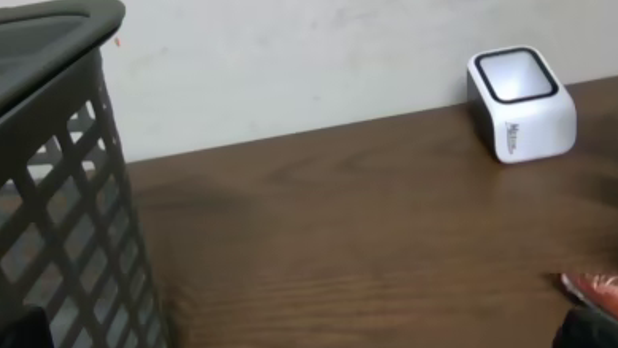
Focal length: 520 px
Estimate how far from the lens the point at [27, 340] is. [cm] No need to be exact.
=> Roughly 9 centimetres from the viewpoint.
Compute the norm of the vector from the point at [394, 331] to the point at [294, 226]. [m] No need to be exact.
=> 0.17 metres
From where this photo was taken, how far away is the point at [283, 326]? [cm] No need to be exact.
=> About 43 centimetres from the camera.
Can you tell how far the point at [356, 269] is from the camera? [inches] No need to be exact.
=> It's roughly 19 inches from the lens.
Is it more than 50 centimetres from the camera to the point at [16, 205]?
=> No.
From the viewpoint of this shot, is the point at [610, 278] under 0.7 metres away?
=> Yes.
